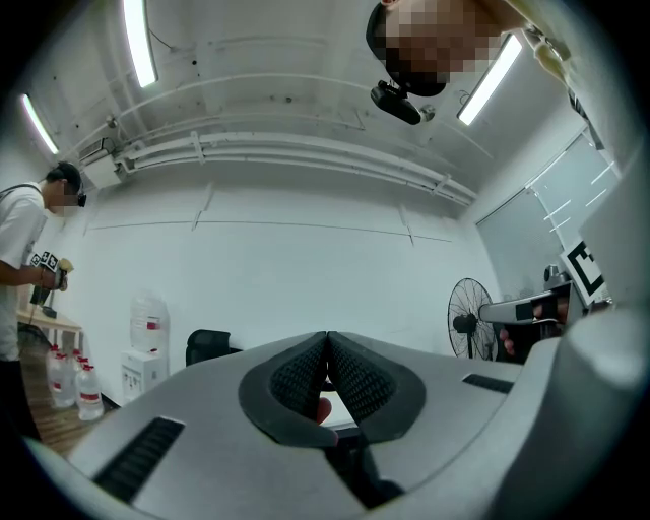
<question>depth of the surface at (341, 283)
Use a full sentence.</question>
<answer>Relative to the camera, the surface at (341, 283) sits at a depth of 1.44 m.</answer>
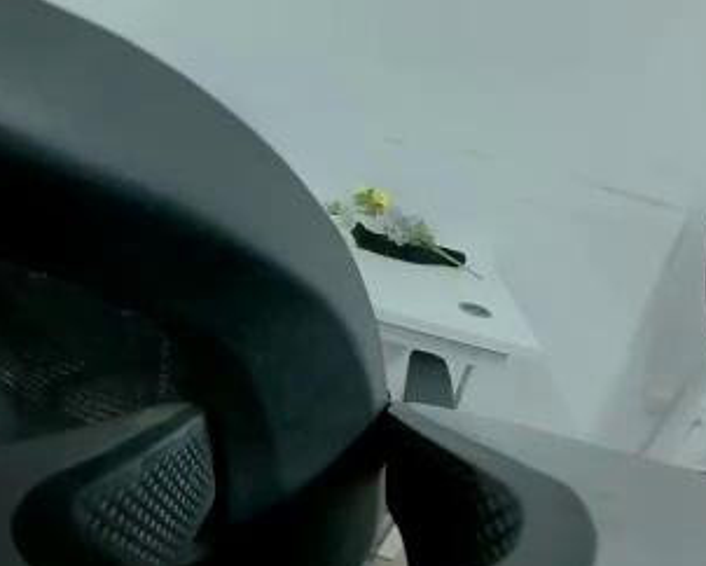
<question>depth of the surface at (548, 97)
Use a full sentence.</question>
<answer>Relative to the camera, the surface at (548, 97) sits at a depth of 1.00 m.</answer>
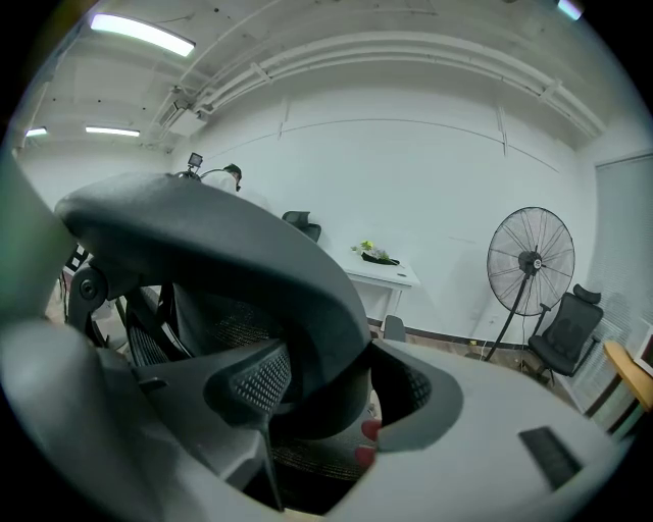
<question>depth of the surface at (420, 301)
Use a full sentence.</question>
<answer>Relative to the camera, the surface at (420, 301) sits at a depth of 1.45 m.</answer>
